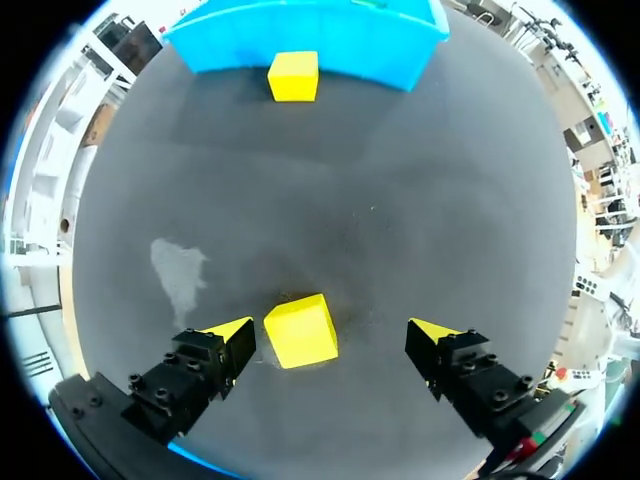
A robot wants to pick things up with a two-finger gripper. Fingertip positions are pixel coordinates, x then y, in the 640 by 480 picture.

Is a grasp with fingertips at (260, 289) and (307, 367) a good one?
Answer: Yes

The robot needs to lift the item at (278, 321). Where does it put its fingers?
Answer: [[264, 333], [348, 311]]

